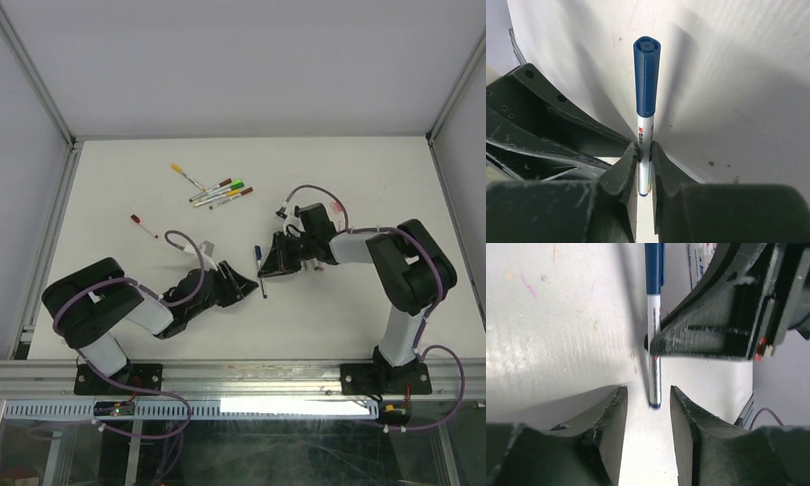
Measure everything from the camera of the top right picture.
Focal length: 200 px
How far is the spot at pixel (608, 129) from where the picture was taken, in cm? Approximately 17.3 cm.
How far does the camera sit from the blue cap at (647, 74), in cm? Around 9.2 cm.
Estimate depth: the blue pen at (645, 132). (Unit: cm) It's roughly 12.3 cm from the lens.
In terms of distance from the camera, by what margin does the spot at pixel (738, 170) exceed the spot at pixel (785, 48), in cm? Approximately 3.1 cm.
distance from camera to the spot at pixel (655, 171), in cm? About 9.5 cm.
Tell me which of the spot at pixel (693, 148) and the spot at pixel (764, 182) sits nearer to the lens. the spot at pixel (764, 182)
